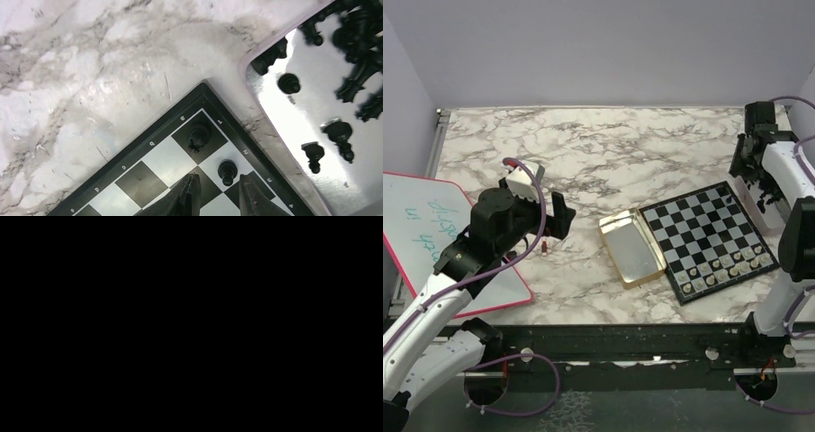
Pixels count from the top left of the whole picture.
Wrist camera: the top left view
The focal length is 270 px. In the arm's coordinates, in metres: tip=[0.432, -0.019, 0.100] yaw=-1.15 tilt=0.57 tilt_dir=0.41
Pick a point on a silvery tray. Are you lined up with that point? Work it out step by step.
Silvery tray: at (362, 163)
Where the gripper would land: (221, 145)
Offset right in the picture ≈ 0.121 m
Offset up in the picture ≈ -0.023 m
Picture right, in the arm's axes = (cos(yaw), sin(yaw)) = (cos(-1.15), sin(-1.15)) = (0.408, -0.913)
Picture up, in the arm's axes = (-sin(yaw), cos(yaw)) = (0.913, 0.408)
Move = offset right × picture right + offset up × picture up = 0.121 × (0.408, -0.913) + (-0.023) × (0.913, 0.408) = (0.028, -0.120) m
New position = tip + move = (0.432, -0.019) + (0.028, -0.120) = (0.460, -0.139) m
Length of the move = √(0.028² + (-0.120)²) = 0.123 m
Lined up (within 0.02 m)? 0.123 ≥ 0.02, so no
